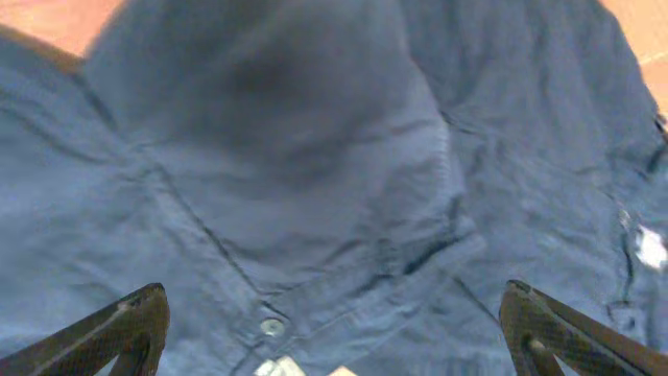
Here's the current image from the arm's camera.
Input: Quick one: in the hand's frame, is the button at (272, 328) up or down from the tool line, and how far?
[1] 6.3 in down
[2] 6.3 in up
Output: 1
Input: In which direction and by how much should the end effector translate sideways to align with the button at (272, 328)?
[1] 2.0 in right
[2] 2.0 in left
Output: 2
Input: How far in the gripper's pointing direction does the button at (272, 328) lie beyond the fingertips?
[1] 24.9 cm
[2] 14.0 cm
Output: 2
